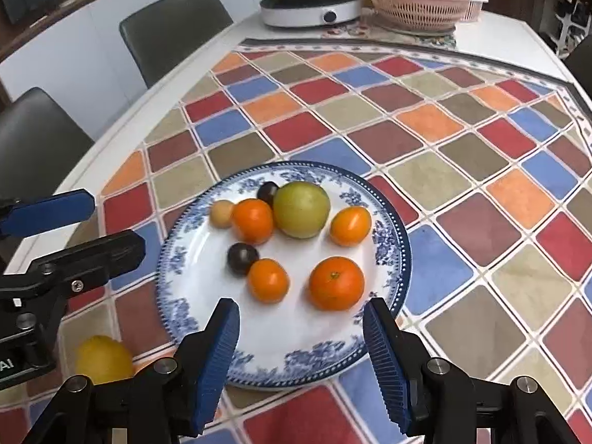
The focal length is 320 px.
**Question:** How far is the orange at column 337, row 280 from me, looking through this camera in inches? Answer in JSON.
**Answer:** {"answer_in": 8.4}

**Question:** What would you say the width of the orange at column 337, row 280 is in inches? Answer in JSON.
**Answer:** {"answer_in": 1.6}

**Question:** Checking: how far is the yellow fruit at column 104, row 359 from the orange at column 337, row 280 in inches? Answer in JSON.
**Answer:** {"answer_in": 7.2}

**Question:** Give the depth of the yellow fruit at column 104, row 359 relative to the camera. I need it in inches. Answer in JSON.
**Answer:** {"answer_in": 7.3}

